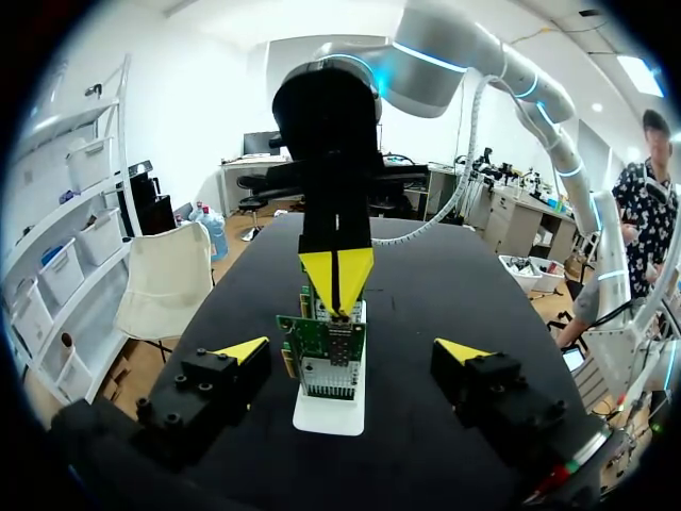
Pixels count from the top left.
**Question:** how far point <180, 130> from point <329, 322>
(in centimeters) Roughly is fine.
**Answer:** 257 centimeters

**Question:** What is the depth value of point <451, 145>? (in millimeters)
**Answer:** 2542 millimeters

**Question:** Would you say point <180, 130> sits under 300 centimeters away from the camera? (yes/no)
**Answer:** yes

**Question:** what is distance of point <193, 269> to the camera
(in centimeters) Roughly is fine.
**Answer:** 91 centimeters

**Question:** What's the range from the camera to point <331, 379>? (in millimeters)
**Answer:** 182 millimeters

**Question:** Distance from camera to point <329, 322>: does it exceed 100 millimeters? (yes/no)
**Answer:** yes

